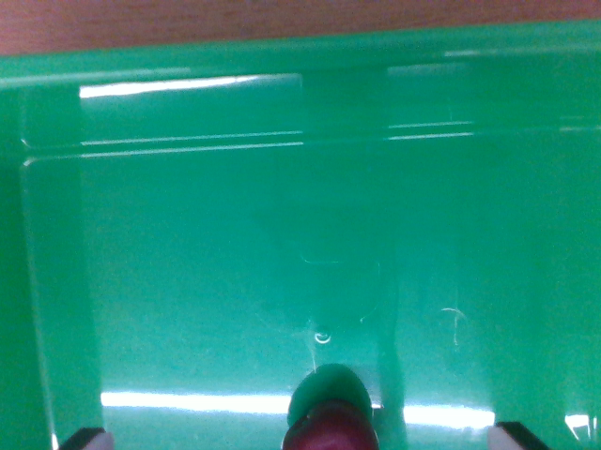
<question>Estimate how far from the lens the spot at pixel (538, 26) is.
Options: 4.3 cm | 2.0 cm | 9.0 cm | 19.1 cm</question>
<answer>19.1 cm</answer>
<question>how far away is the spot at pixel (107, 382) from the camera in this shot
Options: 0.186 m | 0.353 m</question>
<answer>0.353 m</answer>
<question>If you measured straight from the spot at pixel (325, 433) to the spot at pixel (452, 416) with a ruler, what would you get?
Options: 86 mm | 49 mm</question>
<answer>86 mm</answer>
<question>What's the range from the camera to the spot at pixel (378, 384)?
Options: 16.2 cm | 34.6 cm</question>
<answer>34.6 cm</answer>
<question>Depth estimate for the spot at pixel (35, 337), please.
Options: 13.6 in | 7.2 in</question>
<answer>13.6 in</answer>
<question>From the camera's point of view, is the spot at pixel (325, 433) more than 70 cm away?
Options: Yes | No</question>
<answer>No</answer>
